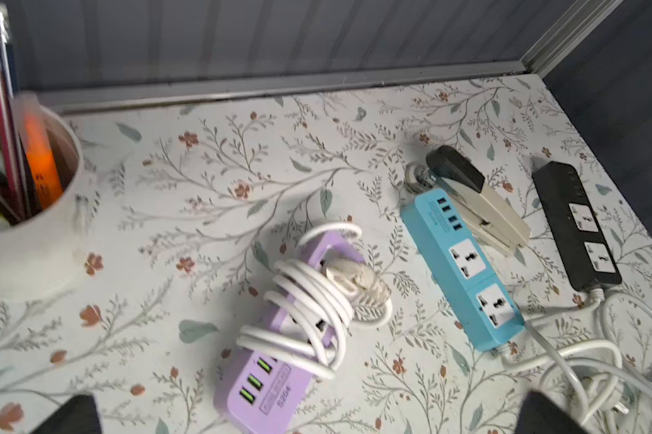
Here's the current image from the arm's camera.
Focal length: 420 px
> Relative to the blue power strip at 489,315, is the camera's pointing error a leftward one?
Yes.
> Sharing only one half of the picture, right or left, which half would mostly show the stapler?
Right.
> Is the blue power strip at 489,315's center x pixel coordinate greater than the purple power strip at 261,407's?
Yes.
> After turning the picture upside down, would the purple power strip at 261,407 end up nearer the bottom edge than the stapler?
No.
> Reading the image line by line, starting at the top like a page of text, which of the purple power strip at 261,407 or the blue power strip at 489,315 comes earlier?
The blue power strip.
> Does reaching the purple power strip at 261,407 with the camera take a longer move than reaching the stapler?
No.
